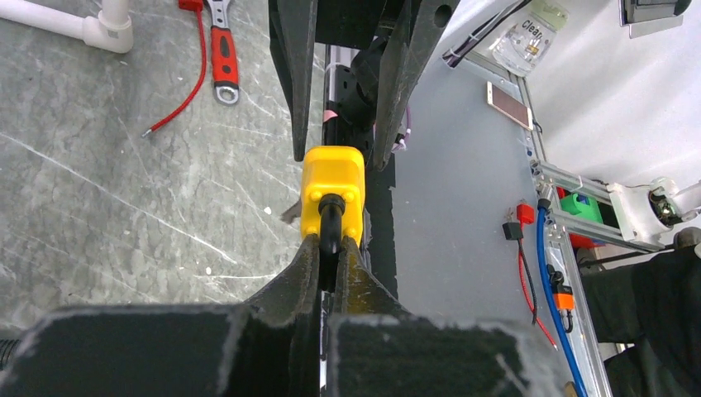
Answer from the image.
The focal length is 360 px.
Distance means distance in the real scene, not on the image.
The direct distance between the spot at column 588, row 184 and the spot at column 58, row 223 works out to 103.5 cm.
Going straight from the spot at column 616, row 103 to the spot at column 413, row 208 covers 131.4 cm.
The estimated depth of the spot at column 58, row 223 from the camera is 35.8 cm.
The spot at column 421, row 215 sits 59.4 cm from the camera.
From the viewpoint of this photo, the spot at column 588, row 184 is 88.0 cm away.
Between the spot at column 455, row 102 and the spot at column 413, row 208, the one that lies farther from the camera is the spot at column 455, row 102.
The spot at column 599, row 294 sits 87.6 cm from the camera.
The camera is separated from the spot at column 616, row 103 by 140.3 cm.
